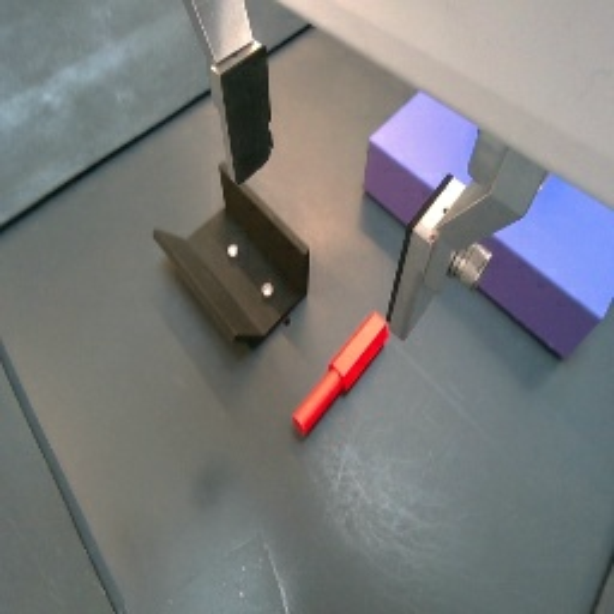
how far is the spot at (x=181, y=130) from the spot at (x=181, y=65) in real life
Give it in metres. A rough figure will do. 0.07 m.
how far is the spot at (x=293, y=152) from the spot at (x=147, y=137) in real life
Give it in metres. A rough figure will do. 0.18 m.
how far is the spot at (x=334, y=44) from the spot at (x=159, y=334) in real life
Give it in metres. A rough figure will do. 0.42 m.
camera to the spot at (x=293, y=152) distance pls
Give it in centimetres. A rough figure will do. 45 cm.
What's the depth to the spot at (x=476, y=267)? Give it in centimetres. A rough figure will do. 10 cm.
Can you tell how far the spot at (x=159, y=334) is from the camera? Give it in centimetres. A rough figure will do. 34 cm.
